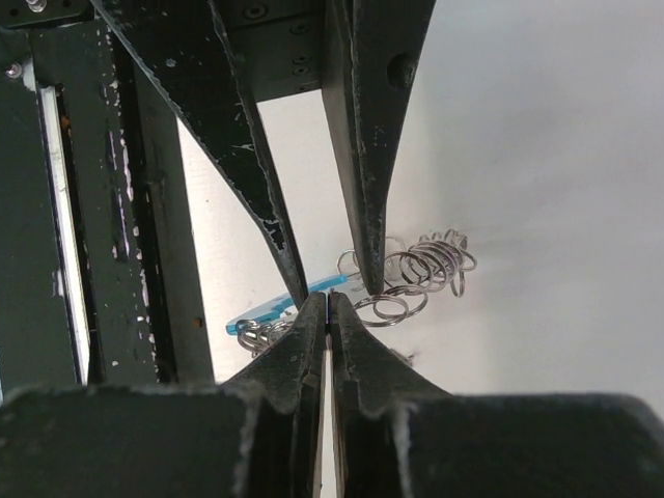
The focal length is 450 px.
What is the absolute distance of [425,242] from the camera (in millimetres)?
327

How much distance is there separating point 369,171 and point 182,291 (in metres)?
0.260

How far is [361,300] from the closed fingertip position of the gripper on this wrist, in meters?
0.180

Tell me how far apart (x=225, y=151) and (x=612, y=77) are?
331mm

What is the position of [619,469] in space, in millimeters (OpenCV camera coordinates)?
(20, 15, 30)

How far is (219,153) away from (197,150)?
236 mm

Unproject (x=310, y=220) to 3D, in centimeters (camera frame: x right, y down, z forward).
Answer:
(-1.6, -2.1, 33.0)

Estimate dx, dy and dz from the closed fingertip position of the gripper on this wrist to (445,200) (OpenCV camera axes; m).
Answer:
(0.085, -0.053, 0.178)

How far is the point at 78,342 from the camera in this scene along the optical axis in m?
0.331

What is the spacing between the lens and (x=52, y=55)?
335 millimetres

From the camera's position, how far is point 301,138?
33.1cm

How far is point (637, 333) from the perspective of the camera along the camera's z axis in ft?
1.059

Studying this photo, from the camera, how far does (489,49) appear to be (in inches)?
12.91

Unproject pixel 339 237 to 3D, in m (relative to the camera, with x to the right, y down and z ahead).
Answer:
(0.006, -0.009, 0.329)

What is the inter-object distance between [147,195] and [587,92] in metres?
0.338

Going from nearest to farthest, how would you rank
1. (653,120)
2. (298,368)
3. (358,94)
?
1. (298,368)
2. (358,94)
3. (653,120)

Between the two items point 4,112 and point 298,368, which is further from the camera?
point 4,112

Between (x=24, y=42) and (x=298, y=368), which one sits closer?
(x=298, y=368)

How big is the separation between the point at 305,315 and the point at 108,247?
0.886ft

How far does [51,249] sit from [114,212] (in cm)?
5.5

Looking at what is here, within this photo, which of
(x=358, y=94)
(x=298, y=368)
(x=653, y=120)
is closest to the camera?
(x=298, y=368)

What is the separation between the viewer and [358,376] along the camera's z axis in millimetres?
80

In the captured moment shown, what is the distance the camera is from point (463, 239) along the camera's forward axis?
0.327m

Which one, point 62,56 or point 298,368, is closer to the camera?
point 298,368

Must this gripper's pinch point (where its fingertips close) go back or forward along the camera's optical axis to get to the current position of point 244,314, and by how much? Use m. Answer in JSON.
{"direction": "forward", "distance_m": 0.175}

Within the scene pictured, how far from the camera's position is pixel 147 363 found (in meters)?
0.331

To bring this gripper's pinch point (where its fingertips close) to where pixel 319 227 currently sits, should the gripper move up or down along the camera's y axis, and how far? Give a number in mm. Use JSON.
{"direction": "up", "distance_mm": 33}
